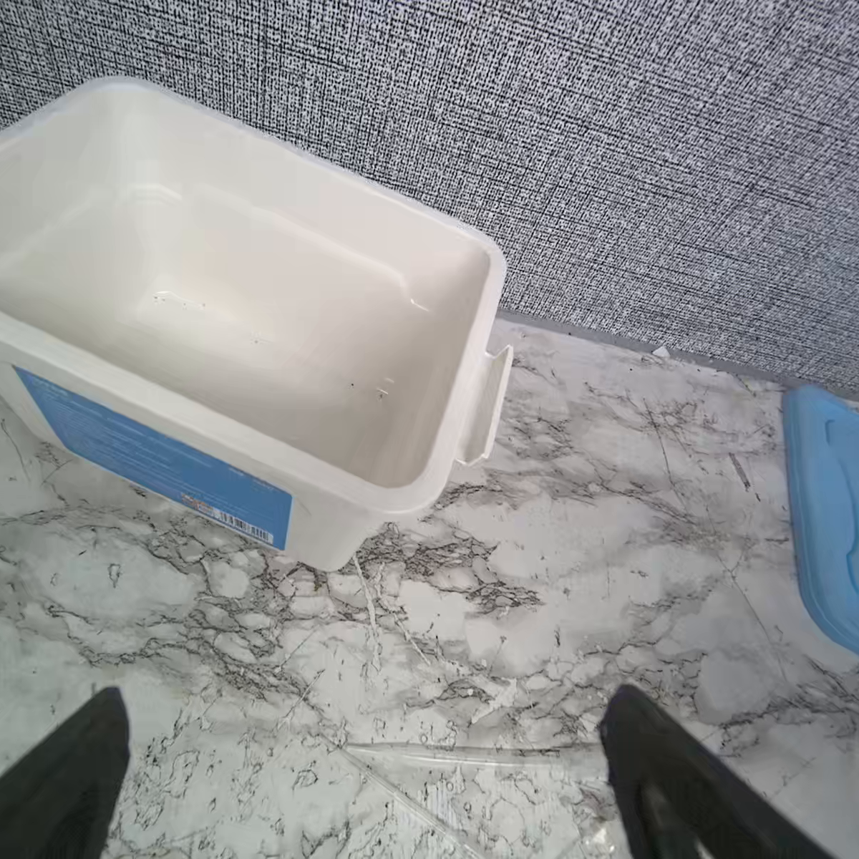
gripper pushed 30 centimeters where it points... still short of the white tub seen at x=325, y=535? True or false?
false
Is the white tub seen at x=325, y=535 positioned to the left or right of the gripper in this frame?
left
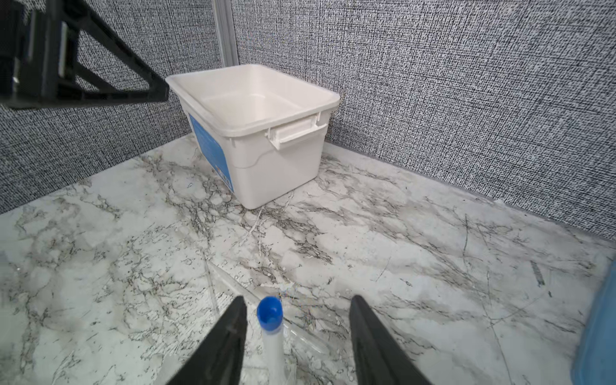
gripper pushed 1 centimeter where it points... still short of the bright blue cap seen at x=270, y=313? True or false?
true
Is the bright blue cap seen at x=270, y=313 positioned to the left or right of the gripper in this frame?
left
